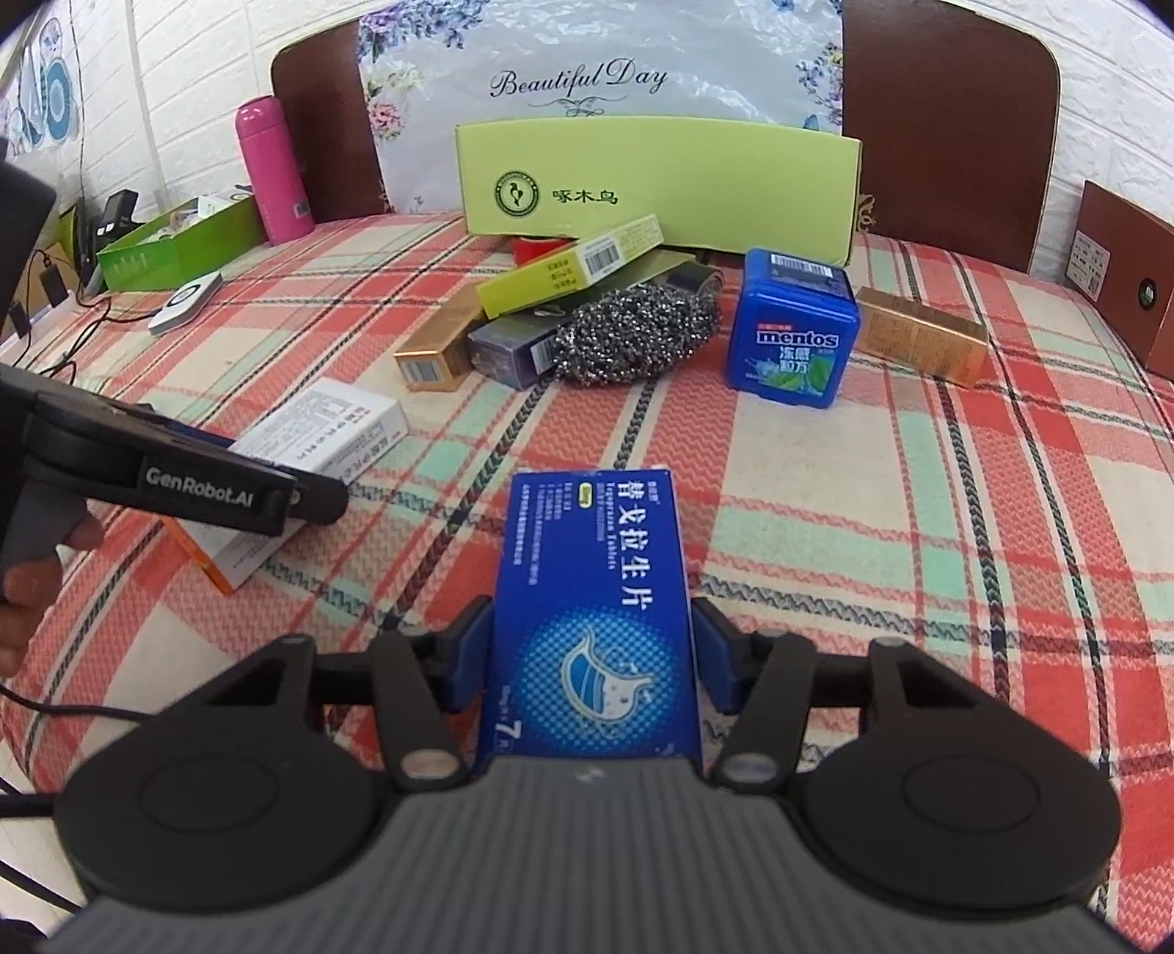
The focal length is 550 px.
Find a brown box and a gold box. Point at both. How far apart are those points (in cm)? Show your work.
Brown box: pixel (927, 339), depth ≈ 24.7 cm
Gold box: pixel (434, 359), depth ≈ 25.6 cm
Offset across the image ≈ 25.8 cm
Depth offset = 25.6 - 24.7 = 0.9 cm
Total distance = √(offset across the image² + depth offset²) = √(25.8² + 0.9²) = 25.8 cm
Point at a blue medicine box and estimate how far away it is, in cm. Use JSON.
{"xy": [593, 674], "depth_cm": 12.1}
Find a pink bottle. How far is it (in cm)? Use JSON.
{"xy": [263, 130], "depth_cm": 45.5}
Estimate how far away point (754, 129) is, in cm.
27.1
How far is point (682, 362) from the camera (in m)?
0.27
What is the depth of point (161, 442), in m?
0.10
